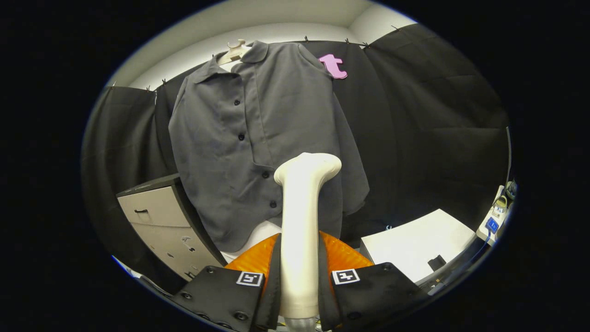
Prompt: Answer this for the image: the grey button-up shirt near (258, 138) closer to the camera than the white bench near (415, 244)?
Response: Yes

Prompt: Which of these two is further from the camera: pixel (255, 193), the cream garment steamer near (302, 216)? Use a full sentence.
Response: Of pixel (255, 193) and the cream garment steamer near (302, 216), the more remote from the camera is pixel (255, 193).

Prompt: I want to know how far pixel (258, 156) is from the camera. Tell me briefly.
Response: Pixel (258, 156) appears at a camera distance of 30.5 cm.

